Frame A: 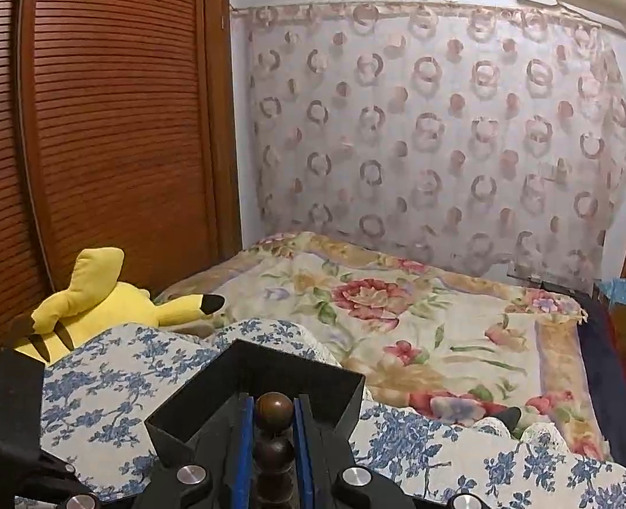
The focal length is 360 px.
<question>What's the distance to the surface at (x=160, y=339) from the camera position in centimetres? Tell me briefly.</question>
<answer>Roughly 42.4 centimeters from the viewpoint.</answer>
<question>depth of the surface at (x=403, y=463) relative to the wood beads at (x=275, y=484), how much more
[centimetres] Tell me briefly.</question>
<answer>Roughly 15.1 centimeters.</answer>
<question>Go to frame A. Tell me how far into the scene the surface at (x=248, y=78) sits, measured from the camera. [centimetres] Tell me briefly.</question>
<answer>Around 215.3 centimeters.</answer>
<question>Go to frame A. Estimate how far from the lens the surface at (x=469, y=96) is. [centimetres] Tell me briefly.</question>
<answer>Around 169.7 centimeters.</answer>
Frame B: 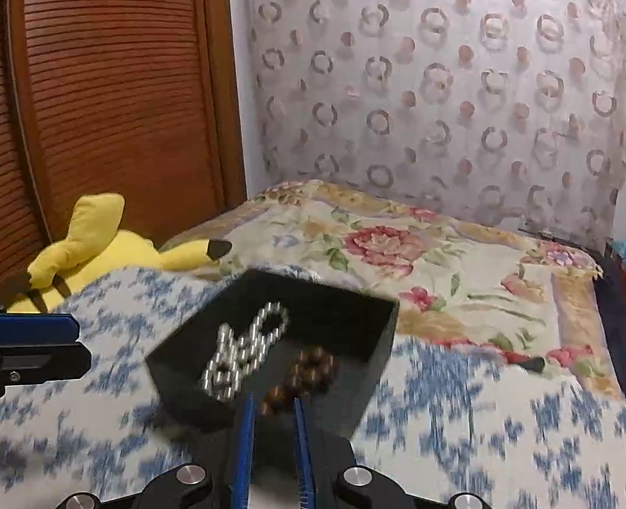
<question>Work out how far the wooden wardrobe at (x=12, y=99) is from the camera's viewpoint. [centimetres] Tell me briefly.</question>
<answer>Maybe 57.3 centimeters.</answer>
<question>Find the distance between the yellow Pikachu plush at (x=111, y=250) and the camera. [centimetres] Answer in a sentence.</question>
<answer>The camera is 63.2 centimeters from the yellow Pikachu plush at (x=111, y=250).</answer>
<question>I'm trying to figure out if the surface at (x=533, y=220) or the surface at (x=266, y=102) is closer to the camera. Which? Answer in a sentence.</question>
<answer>The surface at (x=533, y=220) is closest.</answer>
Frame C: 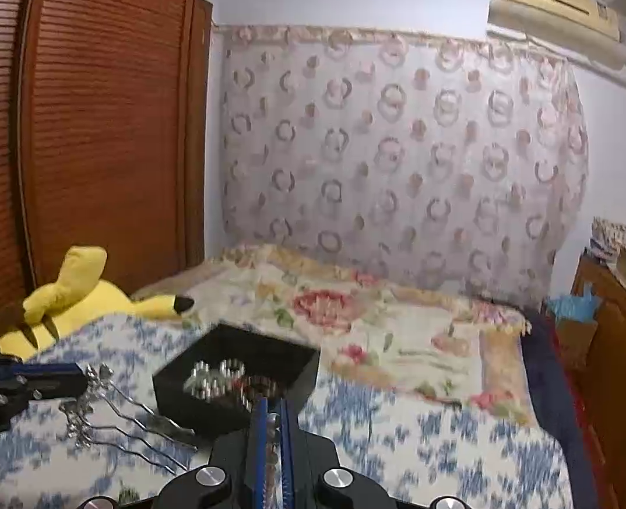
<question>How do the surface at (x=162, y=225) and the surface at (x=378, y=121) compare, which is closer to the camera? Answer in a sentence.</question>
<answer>It's the surface at (x=162, y=225).</answer>
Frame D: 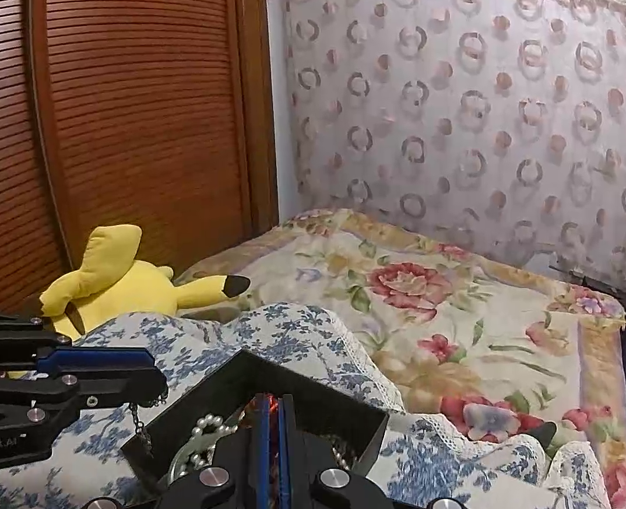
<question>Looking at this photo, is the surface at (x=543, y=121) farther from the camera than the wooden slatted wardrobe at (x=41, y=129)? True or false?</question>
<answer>True</answer>
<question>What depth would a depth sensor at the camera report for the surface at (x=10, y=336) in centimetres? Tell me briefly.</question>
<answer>Approximately 12.5 centimeters.</answer>
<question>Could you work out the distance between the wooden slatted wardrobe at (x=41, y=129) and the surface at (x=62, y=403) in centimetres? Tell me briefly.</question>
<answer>~83.1 centimeters</answer>
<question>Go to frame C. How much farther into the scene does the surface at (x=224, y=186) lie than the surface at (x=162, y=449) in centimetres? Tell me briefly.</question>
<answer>About 213.7 centimeters.</answer>
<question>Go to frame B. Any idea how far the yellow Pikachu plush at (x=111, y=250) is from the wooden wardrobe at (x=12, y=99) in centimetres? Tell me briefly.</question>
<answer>approx 49.5 centimeters</answer>
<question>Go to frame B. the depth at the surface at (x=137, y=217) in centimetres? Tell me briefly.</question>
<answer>101.3 centimeters, roughly.</answer>
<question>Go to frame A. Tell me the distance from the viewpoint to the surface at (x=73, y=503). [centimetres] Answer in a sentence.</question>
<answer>I'd say 5.0 centimeters.</answer>
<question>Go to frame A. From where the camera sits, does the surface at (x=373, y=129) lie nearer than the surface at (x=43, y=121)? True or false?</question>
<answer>False</answer>
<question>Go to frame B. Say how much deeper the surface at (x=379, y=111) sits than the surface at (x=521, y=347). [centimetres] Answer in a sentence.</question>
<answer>The gap is 123.1 centimeters.</answer>
